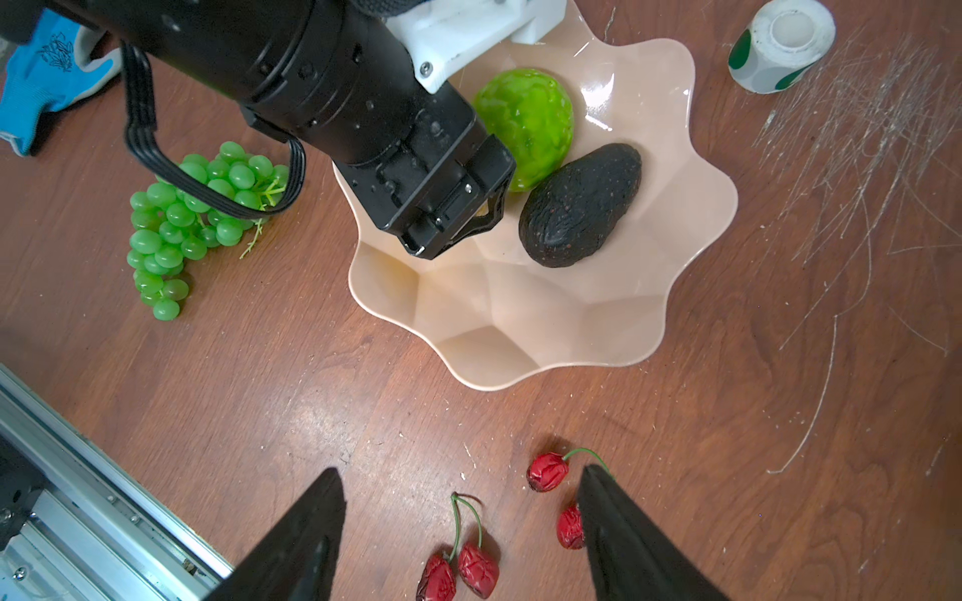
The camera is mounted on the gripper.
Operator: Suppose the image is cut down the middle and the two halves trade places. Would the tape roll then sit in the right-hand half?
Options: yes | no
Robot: no
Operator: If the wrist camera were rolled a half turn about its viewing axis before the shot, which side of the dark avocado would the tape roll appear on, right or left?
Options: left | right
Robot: left
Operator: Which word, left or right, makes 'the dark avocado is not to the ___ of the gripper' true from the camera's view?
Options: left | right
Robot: left
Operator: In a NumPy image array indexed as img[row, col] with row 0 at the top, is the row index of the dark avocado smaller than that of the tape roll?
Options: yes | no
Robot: no
